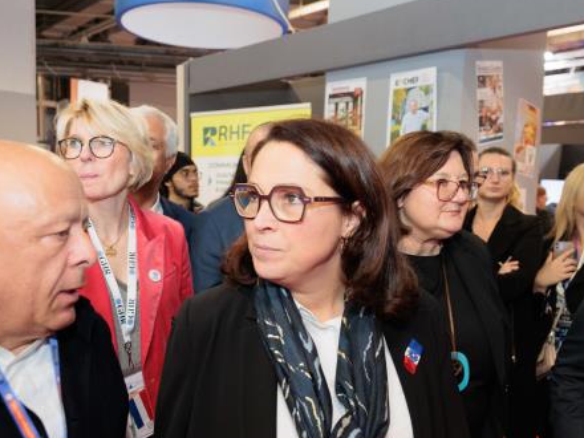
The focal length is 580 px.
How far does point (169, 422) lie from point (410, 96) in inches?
127

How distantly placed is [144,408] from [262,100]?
5.16m

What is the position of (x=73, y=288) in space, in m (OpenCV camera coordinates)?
(-0.44, 0.14, 1.16)

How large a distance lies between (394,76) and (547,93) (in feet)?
32.5

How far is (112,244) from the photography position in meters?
2.03

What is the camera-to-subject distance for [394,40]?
407 centimetres

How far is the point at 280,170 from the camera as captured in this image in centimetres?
137

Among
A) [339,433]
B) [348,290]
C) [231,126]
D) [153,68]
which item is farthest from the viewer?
[153,68]

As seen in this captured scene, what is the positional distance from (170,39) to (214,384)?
8.86ft

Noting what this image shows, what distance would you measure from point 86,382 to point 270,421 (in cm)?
41

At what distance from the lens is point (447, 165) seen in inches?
82.5

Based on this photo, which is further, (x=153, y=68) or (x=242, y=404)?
(x=153, y=68)

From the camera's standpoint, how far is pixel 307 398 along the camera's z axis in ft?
4.21

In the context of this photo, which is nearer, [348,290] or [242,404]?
[242,404]

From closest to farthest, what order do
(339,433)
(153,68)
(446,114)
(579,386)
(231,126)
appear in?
(339,433)
(579,386)
(446,114)
(231,126)
(153,68)

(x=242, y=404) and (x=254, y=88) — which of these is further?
(x=254, y=88)

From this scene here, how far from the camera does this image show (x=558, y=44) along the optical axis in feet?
36.8

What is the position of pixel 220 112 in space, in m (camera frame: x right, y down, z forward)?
(-0.73, -1.09, 5.99)

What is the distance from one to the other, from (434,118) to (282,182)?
2.84 m

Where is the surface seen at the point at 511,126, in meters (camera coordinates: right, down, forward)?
(1.56, -0.65, 4.16)

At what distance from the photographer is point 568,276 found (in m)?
3.15

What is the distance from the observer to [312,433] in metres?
1.27

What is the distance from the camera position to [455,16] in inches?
143
